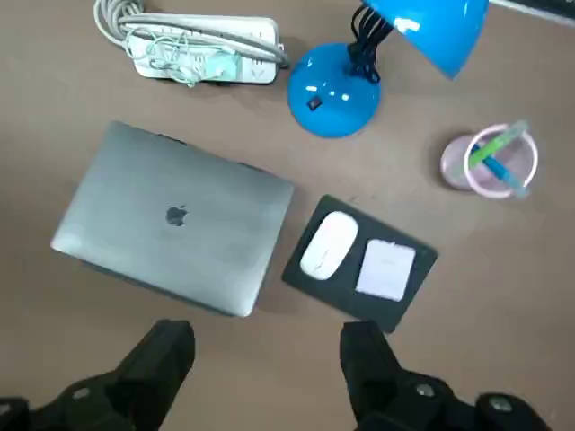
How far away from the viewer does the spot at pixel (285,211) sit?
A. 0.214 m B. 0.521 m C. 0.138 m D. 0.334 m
B
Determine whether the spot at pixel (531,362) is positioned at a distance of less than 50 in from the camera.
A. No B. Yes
B
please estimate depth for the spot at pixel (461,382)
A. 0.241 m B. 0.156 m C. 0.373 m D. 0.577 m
D
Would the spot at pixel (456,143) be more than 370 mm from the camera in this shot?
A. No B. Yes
B
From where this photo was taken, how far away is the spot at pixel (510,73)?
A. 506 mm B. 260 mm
A
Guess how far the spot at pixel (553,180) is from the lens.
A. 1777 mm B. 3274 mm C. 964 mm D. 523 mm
D
